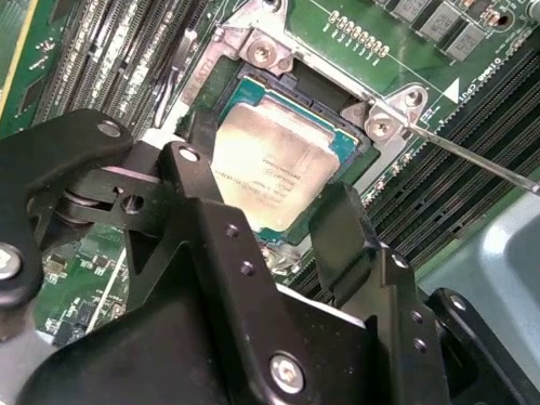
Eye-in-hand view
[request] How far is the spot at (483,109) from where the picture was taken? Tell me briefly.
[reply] That's 5.6 inches.
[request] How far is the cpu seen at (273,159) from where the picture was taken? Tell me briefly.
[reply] That's 5.8 inches.
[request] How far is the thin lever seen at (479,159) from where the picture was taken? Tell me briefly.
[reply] That's 4.6 inches.
